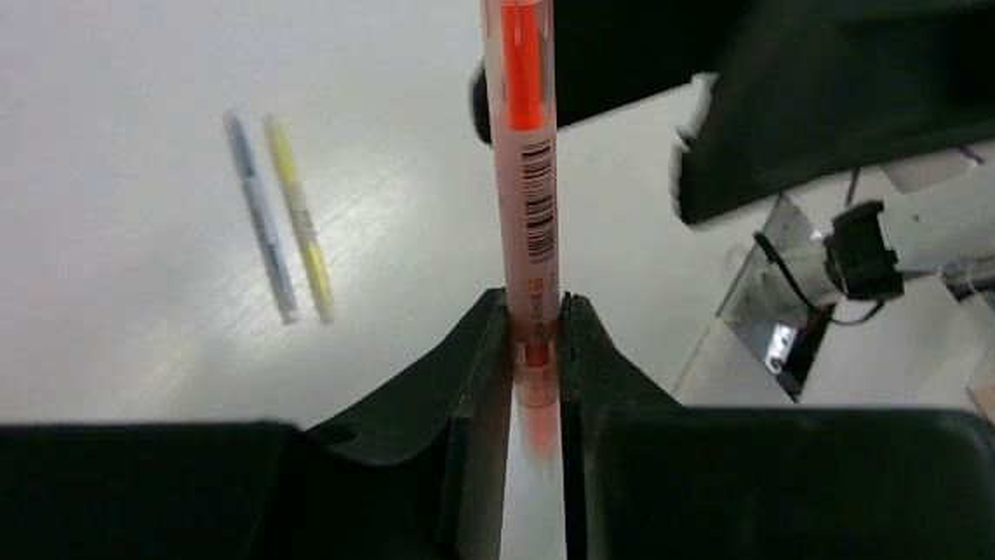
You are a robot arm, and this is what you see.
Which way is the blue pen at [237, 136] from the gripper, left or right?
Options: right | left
left
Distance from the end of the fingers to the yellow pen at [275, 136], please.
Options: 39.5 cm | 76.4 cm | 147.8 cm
39.5 cm
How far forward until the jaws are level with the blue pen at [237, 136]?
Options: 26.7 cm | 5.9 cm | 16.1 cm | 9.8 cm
26.7 cm
